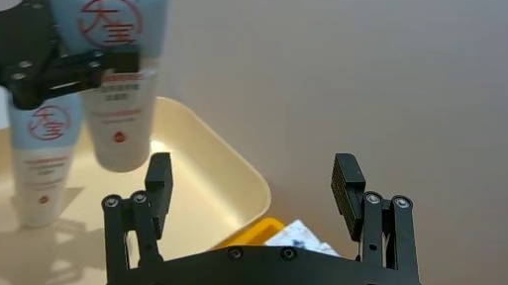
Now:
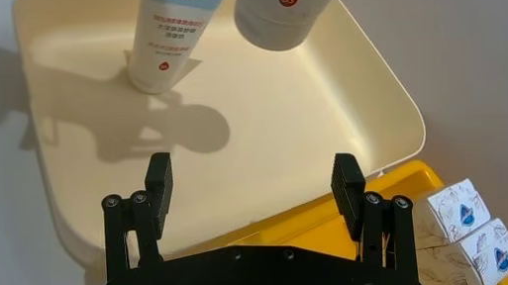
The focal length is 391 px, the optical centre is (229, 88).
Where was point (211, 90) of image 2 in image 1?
[95, 209]
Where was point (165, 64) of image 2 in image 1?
[44, 198]
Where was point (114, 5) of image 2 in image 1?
out of view
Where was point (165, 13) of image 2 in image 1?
[34, 157]
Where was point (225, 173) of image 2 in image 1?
hidden
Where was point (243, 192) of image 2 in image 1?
out of view
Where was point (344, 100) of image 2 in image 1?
[212, 186]
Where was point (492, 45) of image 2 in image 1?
[285, 116]
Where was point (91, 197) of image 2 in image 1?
out of view
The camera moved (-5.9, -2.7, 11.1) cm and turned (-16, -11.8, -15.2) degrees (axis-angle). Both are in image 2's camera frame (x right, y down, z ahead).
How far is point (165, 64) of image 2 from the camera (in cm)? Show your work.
In image 1: (44, 198)
Lens distortion: small
Without the rotation = (44, 198) rotated by (16, 11.8, 15.2) degrees = (131, 46)
Shift in x = 131 − 165 = -34 px
Pixels from centre = 131 − 229 = -98 px
Depth = (focal length × move right − pixels from centre × move ahead) ÷ shift = (391 × (-5.9) − (-98) × 11.1) ÷ (-34) = (-2306.9 − (-1087.8)) ÷ (-34) = -1219.1 ÷ (-34) = 35.9 cm
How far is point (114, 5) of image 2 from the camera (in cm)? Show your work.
In image 1: out of view, so can't triangulate
Depth by eye ≈ 38.4 cm
